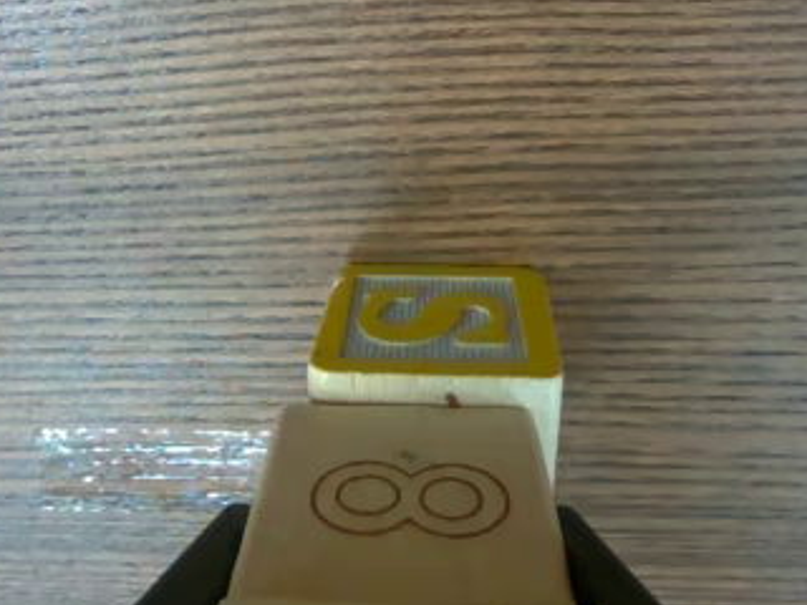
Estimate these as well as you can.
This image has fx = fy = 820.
Laterally, the pale wooden cube at (409, 500) lies away from the gripper tips by 1 millimetre right.
In the wrist camera image, pointing straight at the pale wooden cube at (409, 500) requires the gripper to move up.
